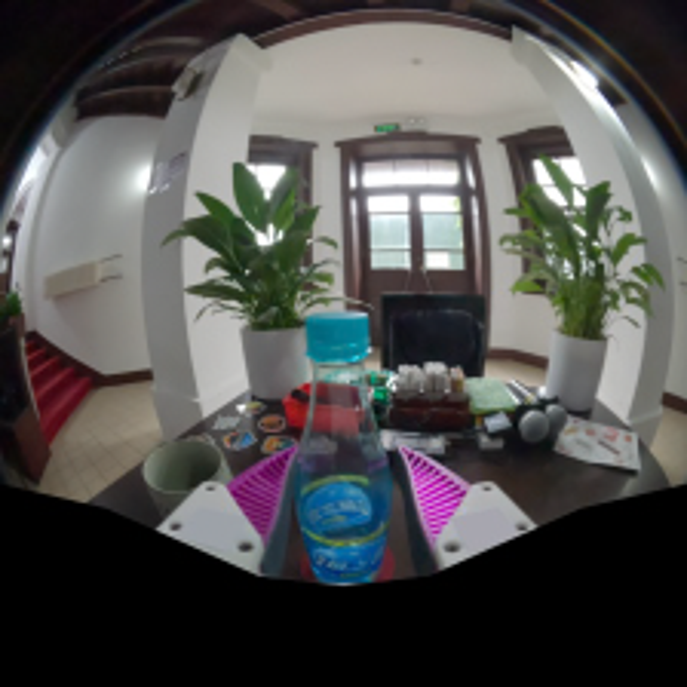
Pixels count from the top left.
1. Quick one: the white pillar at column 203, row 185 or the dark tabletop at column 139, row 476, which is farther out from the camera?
The white pillar
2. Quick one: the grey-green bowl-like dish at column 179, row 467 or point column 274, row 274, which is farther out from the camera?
Point column 274, row 274
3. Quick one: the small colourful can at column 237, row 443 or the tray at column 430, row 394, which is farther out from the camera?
The tray
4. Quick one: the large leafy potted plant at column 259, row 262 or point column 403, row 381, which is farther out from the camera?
Point column 403, row 381
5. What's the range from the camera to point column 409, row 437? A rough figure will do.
Approx. 0.38 metres
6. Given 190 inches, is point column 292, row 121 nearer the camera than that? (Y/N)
Y
